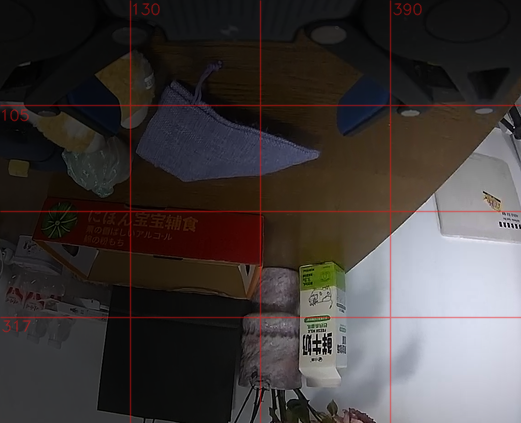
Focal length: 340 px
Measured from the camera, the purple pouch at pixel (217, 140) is 0.261m away.
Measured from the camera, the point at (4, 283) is 0.634m away.
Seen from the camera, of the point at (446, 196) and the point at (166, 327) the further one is the point at (446, 196).
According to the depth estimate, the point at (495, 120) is 0.259m from the camera.
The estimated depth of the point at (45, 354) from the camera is 0.629m.
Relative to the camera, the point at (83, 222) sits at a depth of 0.423m.
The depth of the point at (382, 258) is 0.838m.
